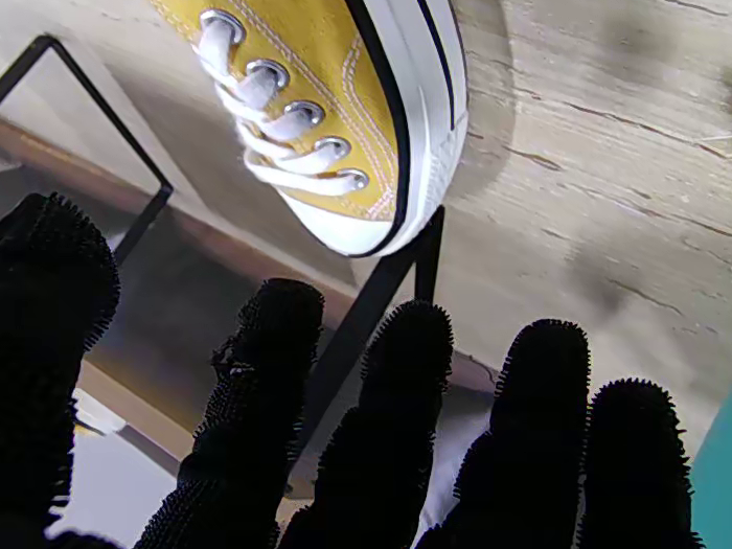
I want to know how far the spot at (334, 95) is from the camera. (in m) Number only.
0.154

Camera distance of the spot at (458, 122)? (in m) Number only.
0.179

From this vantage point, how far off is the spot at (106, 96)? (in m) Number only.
0.413

